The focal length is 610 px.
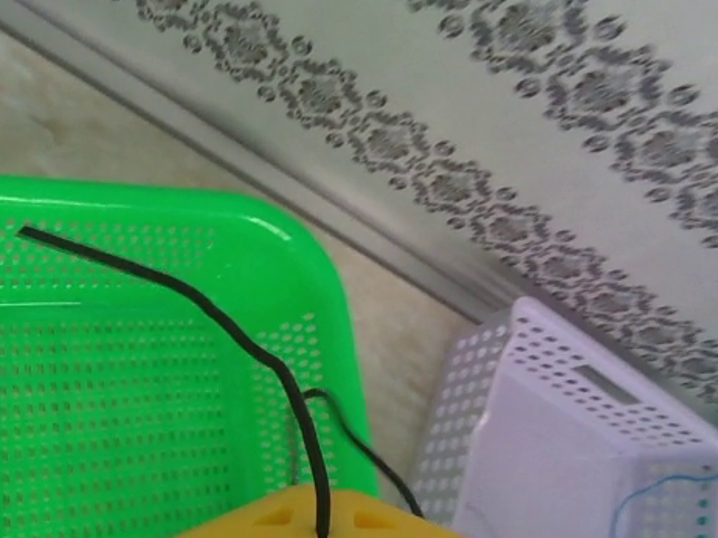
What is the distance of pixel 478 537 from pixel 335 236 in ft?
0.85

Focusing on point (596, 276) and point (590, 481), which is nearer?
point (596, 276)

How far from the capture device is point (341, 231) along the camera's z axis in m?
0.50

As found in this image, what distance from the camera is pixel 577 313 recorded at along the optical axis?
55.3 cm

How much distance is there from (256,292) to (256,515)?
31.0cm

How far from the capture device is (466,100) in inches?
15.50

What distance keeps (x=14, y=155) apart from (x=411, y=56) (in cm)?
25.4

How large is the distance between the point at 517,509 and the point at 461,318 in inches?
6.33

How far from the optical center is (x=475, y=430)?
39.8 centimetres

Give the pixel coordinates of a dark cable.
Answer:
(227,323)

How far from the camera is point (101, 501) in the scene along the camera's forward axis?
334 millimetres

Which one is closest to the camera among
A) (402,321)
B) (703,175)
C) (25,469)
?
(25,469)

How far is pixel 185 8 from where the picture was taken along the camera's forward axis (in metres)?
0.39

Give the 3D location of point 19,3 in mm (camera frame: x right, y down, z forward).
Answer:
(-238, -186, 418)

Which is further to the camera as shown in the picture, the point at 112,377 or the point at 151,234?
the point at 112,377

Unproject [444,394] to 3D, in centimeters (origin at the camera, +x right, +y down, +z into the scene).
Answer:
(6.5, 9.6, 46.8)

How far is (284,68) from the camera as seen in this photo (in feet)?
1.36

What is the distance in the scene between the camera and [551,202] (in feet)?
1.47
